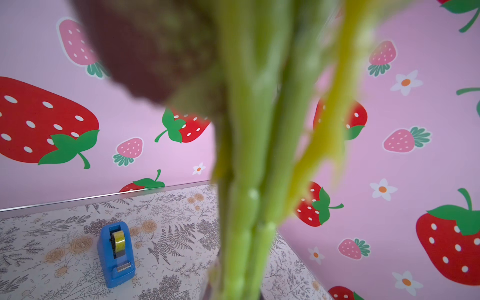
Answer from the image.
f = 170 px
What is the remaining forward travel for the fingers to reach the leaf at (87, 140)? 293 mm
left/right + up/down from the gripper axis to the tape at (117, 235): 259 mm left, 229 mm down
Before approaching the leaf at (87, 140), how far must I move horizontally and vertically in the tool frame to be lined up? 332 mm left, 54 mm down
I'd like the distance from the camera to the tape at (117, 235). 373 mm
